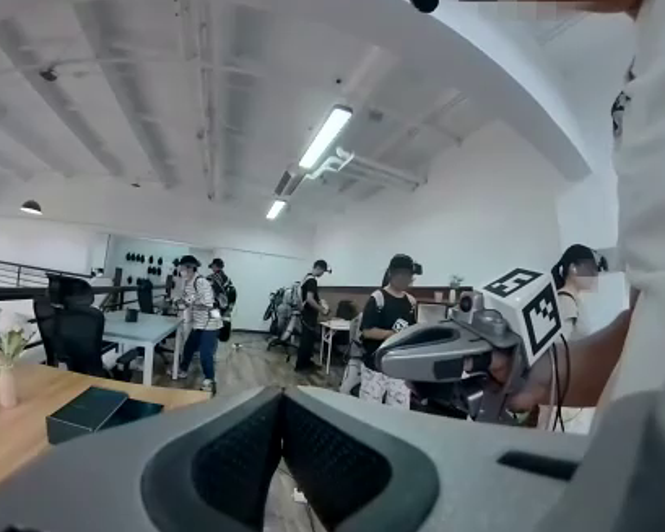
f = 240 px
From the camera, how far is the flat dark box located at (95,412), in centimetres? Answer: That's 39.6 centimetres.
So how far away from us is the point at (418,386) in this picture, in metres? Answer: The point at (418,386) sits about 0.247 metres away.
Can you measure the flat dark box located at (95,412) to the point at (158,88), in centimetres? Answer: Estimated: 359.6 centimetres.
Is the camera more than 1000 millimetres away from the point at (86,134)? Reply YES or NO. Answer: YES.
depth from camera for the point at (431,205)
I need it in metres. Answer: Its depth is about 3.138 metres.
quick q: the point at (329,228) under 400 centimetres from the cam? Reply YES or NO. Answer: NO.
